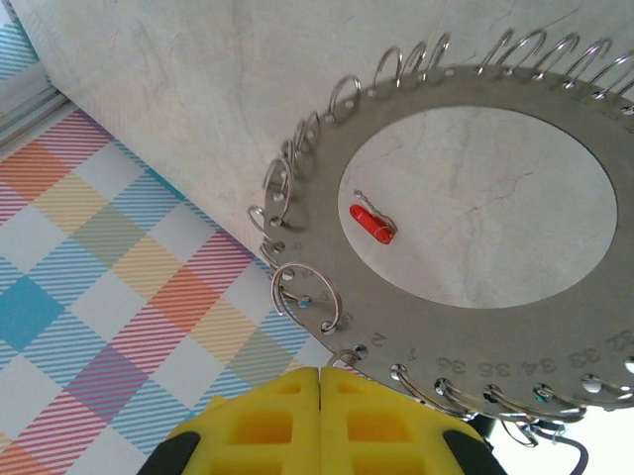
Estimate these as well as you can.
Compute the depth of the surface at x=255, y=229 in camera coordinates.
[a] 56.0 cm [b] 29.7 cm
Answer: a
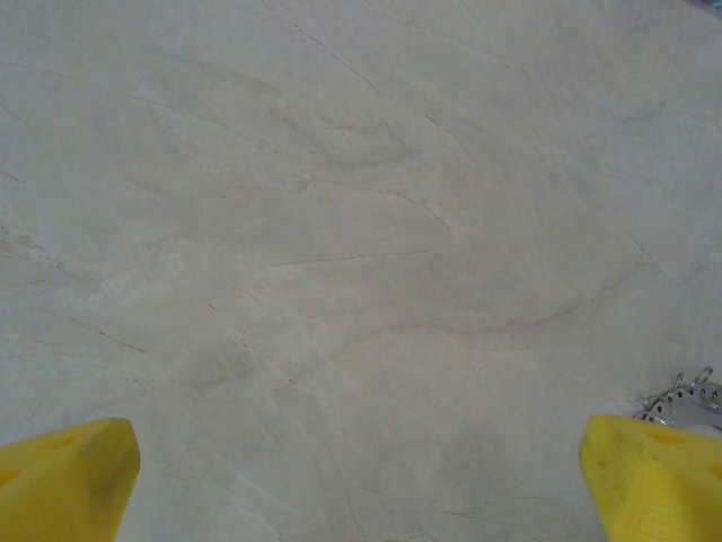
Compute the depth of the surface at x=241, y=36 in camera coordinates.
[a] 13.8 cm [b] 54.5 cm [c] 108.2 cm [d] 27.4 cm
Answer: d
